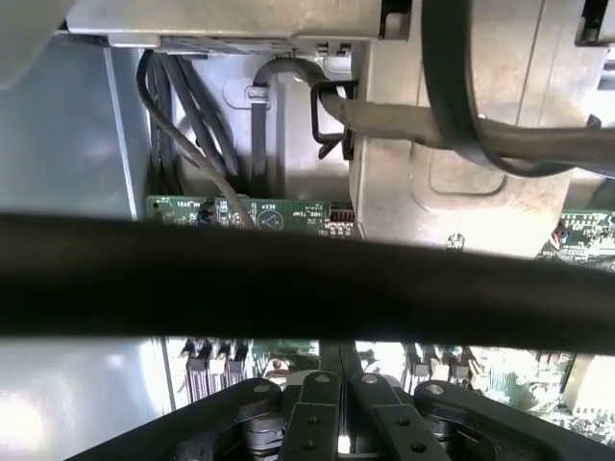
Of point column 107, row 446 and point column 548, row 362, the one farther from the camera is point column 548, row 362.
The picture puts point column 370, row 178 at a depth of 8.7 cm.
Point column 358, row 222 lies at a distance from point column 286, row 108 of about 10.3 cm.
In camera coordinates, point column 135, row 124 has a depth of 17.0 cm.
